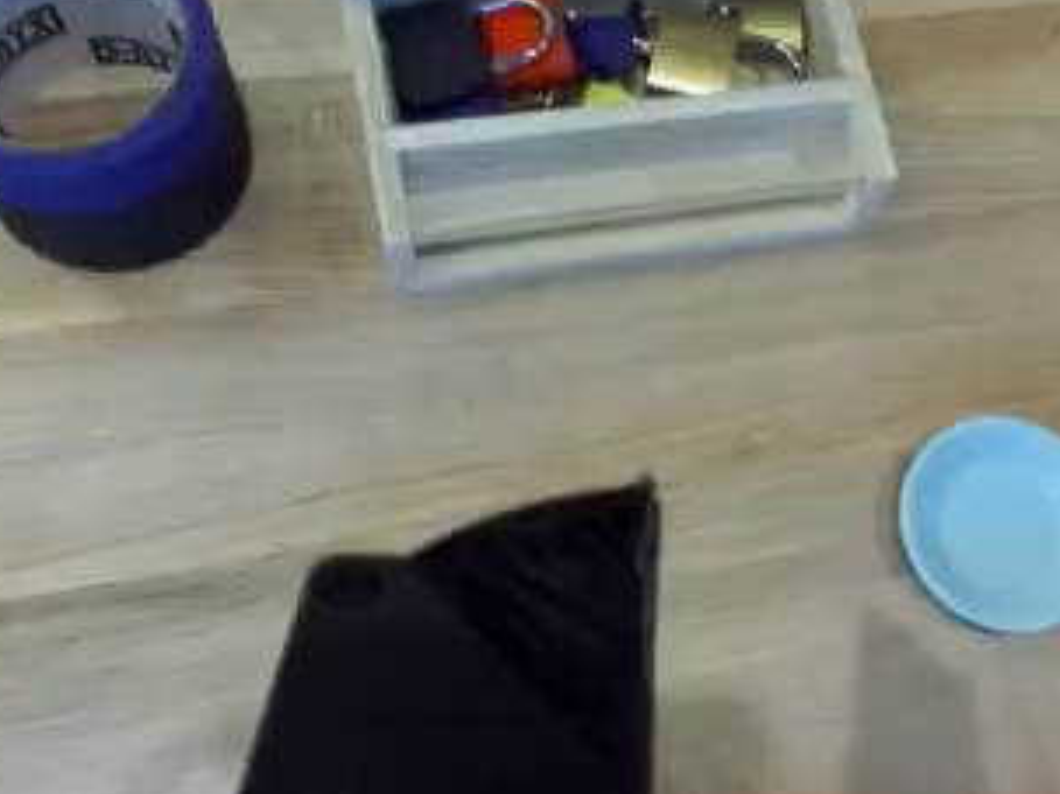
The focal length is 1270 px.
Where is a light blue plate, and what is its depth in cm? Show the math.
Position in the image: (1005, 501)
Opposite edges: (1007, 417), (1007, 631)
Size in pixels = 631 - 417 = 214 px
Actual size: about 7.8 cm
Distance = focal length * actual size / size in pixels = 1270 * 7.8 / 214 = 46.3 cm
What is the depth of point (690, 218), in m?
0.48
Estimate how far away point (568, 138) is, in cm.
45.1
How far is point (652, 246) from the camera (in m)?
0.47
